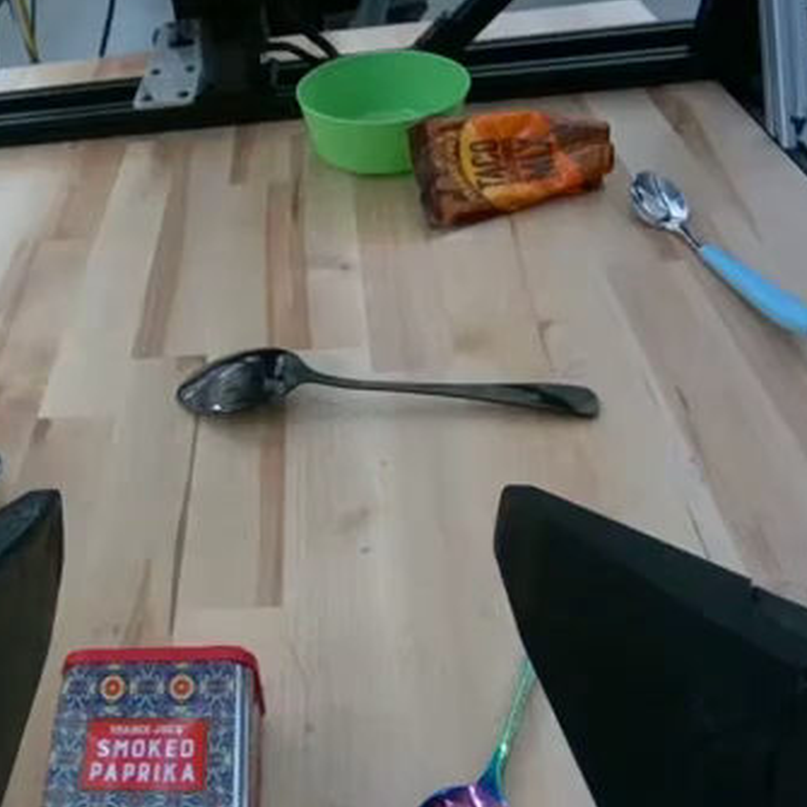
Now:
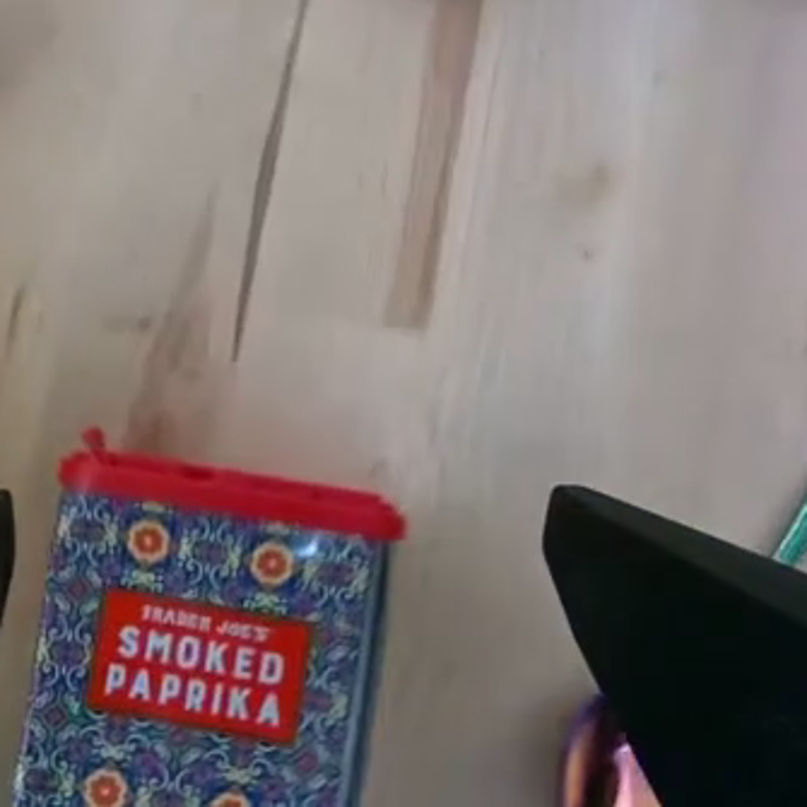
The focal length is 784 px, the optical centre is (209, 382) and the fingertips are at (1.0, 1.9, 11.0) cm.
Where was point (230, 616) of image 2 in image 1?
[161, 722]
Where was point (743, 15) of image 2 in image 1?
[420, 432]
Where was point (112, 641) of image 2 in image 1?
[93, 749]
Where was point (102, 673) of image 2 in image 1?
[88, 768]
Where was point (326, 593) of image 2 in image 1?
[213, 698]
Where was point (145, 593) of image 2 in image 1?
[112, 719]
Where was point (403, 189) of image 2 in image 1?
[257, 535]
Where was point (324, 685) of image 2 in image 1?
[217, 750]
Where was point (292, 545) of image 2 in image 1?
[191, 674]
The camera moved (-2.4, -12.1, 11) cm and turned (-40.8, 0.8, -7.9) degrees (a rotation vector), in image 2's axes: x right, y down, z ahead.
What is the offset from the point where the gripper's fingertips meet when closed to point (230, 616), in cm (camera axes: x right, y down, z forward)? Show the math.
In image 1: (161, 722)
Lens distortion: small
Without the rotation = (161, 722) rotated by (40.8, -0.8, 7.9) degrees = (146, 128)
Shift in y = 128 - 616 = -488 px
Pixels from centre = 128 - 382 = -254 px
Depth = (focal length * move down - pixels from centre * move ahead) / shift = (784 * (-12.1) - (-254) * 11) / (-488) = (-9486.4 - (-2794)) / (-488) = -6692.4 / (-488) = 13.7 cm
Right of the camera = (x - centre x) * depth / focal length = (230 - 209) * 13.7 / 784 = 0.4 cm
Down from the camera = (y - centre y) * depth / focal length = (616 - 382) * 13.7 / 784 = 4.1 cm
From the fingertips = (right, down, depth) - fingertips = (0.4, 4.1, 13.7) - (1.0, 1.9, 11.0) = (-0.6, 2.2, 2.7) cm
Between the fingers? no
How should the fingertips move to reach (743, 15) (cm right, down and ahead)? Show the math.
In image 1: (420, 432)
Lens distortion: small
Without the rotation = (420, 432) rotated by (40.8, -0.8, 7.9) degrees = (490, -168)
Shift in x = 490 - 743 = -253 px
Pixels from centre = 490 - 209 = 281 px
Depth = (focal length * move right - pixels from centre * move ahead) / shift = (784 * (-2.4) - 281 * 11) / (-253) = (-1881.6 - 3091) / (-253) = -4972.6 / (-253) = 19.7 cm
Right of the camera ≈ 13.7 cm
Down from the camera ≈ -9.3 cm
From the fingertips = (right, down, depth) - fingertips = (13.7, -9.3, 19.7) - (1.0, 1.9, 11.0) = (12.7, -11.2, 8.7) cm
Between the fingers? no
